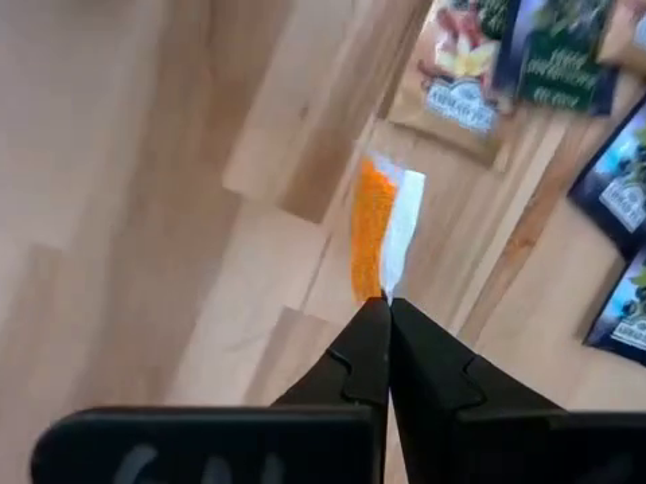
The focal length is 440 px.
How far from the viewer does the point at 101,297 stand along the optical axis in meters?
0.184

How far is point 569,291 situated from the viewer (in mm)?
218

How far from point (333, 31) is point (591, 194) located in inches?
5.55

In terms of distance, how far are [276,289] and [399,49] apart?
0.113m

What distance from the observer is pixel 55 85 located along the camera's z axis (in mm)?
160

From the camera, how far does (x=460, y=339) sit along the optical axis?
216 millimetres

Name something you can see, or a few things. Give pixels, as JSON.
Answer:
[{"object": "white-and-orange sachet", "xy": [384, 230]}]

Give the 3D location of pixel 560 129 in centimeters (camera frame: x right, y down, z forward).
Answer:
(10.9, -5.2, 19.2)

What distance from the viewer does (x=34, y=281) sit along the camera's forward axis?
17.8 centimetres

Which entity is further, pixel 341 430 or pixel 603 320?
pixel 603 320

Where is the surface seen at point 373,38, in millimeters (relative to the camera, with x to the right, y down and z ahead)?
(20, -80, 170)

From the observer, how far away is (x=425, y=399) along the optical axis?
0.069 meters

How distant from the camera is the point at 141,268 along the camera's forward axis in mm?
183

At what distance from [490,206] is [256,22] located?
0.126 metres

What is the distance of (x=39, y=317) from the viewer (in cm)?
18.3

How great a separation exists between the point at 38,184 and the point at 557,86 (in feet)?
0.697

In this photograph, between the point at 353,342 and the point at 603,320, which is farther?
the point at 603,320
